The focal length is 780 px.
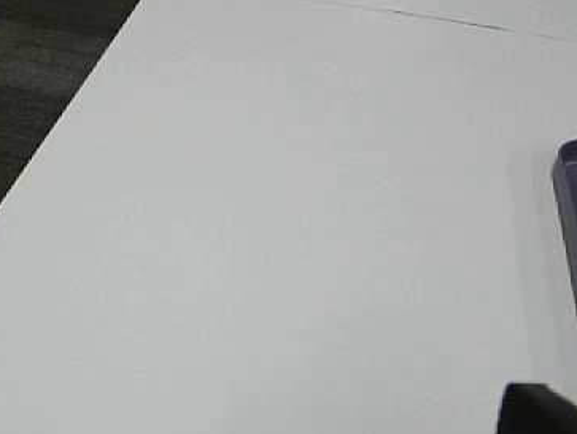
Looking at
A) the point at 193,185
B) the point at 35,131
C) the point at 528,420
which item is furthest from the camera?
the point at 35,131

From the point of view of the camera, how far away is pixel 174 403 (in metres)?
0.375

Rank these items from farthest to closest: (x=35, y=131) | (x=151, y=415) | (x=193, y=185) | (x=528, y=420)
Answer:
(x=35, y=131) → (x=193, y=185) → (x=151, y=415) → (x=528, y=420)

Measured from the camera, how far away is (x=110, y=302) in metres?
0.411

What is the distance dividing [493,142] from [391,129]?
0.064 metres

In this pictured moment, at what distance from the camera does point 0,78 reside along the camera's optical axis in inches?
66.94

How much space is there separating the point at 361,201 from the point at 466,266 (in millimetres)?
71

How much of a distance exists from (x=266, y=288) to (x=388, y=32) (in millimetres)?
247

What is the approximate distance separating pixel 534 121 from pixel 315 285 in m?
0.202

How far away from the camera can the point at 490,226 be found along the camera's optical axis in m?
0.465

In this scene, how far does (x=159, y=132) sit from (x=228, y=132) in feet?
0.143

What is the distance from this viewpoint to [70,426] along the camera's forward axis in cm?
36.4

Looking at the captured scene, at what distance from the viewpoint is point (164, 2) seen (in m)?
0.584

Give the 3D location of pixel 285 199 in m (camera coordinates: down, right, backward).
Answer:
(-0.010, -0.002, -0.467)

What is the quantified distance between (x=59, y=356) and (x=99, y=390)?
1.14 inches

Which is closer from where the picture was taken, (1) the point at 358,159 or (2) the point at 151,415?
(2) the point at 151,415

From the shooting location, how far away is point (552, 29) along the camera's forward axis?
593 millimetres

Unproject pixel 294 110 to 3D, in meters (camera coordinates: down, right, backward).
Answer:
(-0.070, 0.004, -0.518)

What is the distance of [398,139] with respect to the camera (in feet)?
1.665

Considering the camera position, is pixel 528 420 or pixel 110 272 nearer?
pixel 528 420

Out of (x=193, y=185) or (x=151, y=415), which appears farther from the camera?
(x=193, y=185)

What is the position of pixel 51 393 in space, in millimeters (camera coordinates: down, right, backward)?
(86, -115, -374)

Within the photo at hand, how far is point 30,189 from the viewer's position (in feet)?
1.488
